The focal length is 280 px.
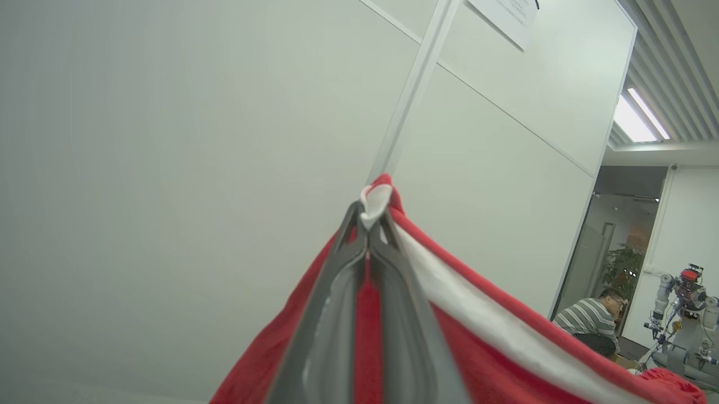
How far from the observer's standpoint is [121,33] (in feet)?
1.648

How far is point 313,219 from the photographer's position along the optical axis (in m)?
0.697

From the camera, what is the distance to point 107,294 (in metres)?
0.540

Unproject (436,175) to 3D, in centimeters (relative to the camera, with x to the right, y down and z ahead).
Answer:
(23.1, -5.7, 82.9)

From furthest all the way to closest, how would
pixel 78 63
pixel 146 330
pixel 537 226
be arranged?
pixel 537 226
pixel 146 330
pixel 78 63

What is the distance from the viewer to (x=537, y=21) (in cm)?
89.7

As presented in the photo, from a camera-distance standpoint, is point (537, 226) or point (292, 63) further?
point (537, 226)

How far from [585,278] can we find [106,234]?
4.587 m

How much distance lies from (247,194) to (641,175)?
13.624ft

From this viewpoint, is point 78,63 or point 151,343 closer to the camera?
point 78,63

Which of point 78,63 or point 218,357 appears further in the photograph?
point 218,357

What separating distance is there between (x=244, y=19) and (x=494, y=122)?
2.500ft

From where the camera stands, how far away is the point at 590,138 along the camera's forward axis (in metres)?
1.043

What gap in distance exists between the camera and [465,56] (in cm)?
81.7

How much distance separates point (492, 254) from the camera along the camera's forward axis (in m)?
0.956

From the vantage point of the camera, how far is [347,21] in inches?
26.46

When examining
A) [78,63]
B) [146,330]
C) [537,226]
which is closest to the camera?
[78,63]

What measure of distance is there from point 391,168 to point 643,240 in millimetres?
4033

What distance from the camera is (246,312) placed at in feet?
2.157

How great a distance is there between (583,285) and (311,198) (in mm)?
4198

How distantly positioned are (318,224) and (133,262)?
403 millimetres

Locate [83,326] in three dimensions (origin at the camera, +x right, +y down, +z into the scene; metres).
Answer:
(-0.568, 0.272, 0.528)

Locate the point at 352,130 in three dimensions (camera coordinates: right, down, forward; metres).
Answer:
(-0.020, -0.165, 0.709)
